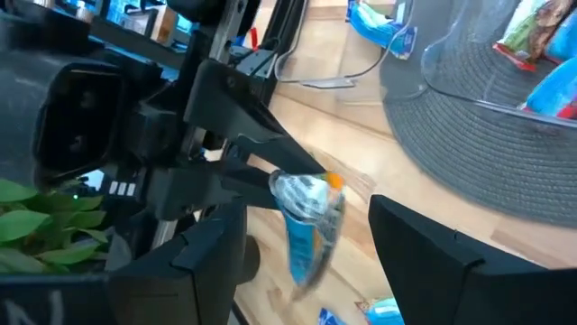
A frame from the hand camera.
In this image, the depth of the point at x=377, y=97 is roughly 382 millimeters.
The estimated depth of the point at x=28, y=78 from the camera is 95 millimeters.
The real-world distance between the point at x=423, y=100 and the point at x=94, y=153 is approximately 323 millimeters.
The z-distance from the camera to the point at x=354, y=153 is 395 millimeters.
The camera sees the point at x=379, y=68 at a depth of 387 millimeters.
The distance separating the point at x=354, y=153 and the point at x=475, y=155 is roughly 145 millimeters.
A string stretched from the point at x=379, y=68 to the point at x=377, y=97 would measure 40 millimeters.
